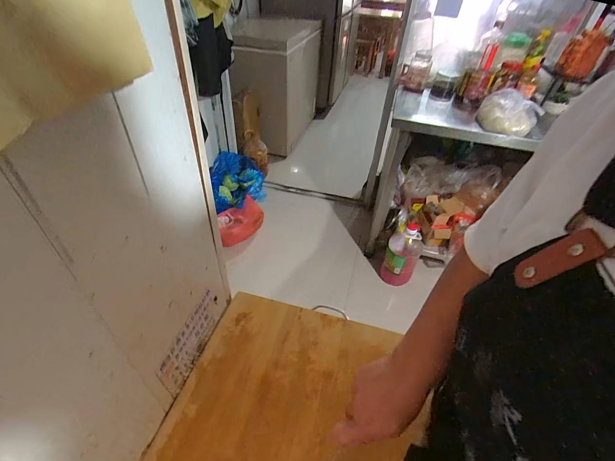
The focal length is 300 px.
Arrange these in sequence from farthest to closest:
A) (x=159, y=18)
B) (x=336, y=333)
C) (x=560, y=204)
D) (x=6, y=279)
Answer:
1. (x=336, y=333)
2. (x=159, y=18)
3. (x=560, y=204)
4. (x=6, y=279)

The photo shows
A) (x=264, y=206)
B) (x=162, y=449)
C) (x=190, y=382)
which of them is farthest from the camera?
(x=264, y=206)

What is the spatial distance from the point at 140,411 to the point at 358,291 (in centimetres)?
148.0

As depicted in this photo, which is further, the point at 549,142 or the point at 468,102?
the point at 468,102

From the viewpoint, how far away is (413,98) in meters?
1.279

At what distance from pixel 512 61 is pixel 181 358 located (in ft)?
4.969

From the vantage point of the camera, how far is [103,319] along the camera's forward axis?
28.9 centimetres

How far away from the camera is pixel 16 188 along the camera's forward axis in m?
0.196

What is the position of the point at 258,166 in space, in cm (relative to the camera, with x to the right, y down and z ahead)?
(-34.1, -44.5, 210.2)

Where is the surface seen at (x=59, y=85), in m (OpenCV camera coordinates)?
(-0.163, -0.096, 0.201)

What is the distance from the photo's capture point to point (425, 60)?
48.71 inches

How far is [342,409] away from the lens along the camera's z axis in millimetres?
466

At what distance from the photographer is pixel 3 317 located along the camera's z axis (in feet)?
0.686

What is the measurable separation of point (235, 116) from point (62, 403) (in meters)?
2.008

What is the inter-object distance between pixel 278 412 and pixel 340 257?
1378 mm

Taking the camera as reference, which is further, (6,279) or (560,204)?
(560,204)

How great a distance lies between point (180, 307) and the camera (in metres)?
0.424

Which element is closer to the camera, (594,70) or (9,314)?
(9,314)

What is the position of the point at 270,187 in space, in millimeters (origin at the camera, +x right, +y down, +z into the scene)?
(-246, -284, 2013)

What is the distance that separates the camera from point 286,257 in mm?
1786

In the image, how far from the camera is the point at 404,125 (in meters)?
1.103

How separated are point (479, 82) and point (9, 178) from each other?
145.1 centimetres

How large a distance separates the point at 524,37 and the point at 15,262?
1736mm
